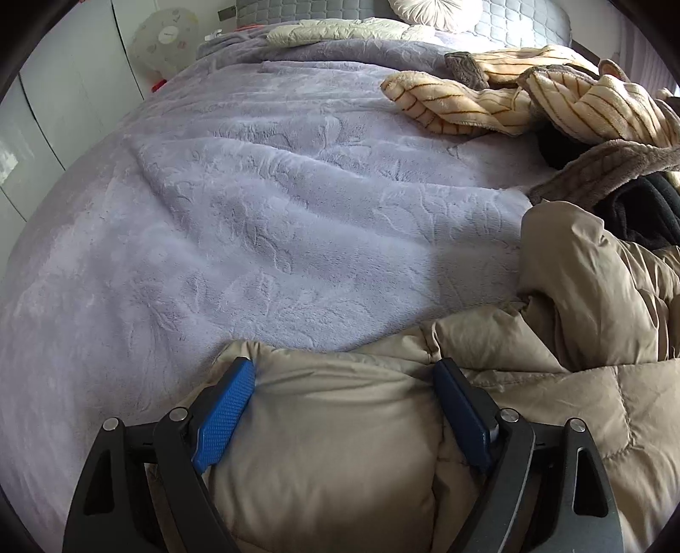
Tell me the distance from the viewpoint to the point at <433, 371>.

11.4 cm.

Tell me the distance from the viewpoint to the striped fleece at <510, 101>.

21.3 cm.

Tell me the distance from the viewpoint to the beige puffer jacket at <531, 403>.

8.9 cm.

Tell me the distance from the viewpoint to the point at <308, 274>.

16.0 cm.

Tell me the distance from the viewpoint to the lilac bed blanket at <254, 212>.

18.8 cm.

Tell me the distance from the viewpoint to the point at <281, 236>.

17.5 cm.

